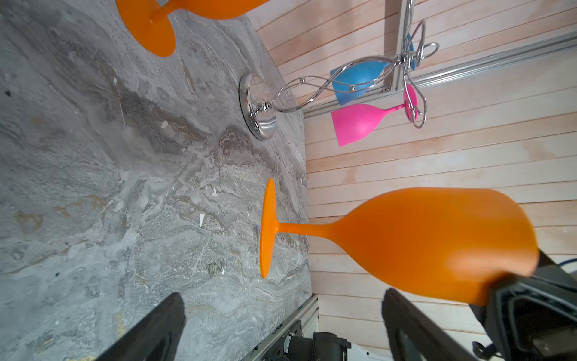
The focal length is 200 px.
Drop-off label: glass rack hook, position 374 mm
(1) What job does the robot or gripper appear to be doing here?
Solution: Handling wine glasses, likely hanging them on a rack
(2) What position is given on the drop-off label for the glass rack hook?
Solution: 374 mm
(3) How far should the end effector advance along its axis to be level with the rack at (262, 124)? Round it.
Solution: 0.43 meters
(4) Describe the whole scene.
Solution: An orange wine glass is close to the camera, beside dark gripper parts, above a grey marbled surface. Part of another orange glass shows at the top edge. A shiny metal rack holds a pink glass and a blue one, with pale wooden planks alongside.
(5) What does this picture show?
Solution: It shows colorful stemmed glasses and a chrome rack on a grey marbled surface, seen from a camera near a dark gripper.
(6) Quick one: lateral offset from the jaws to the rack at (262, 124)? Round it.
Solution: 0.04 meters left
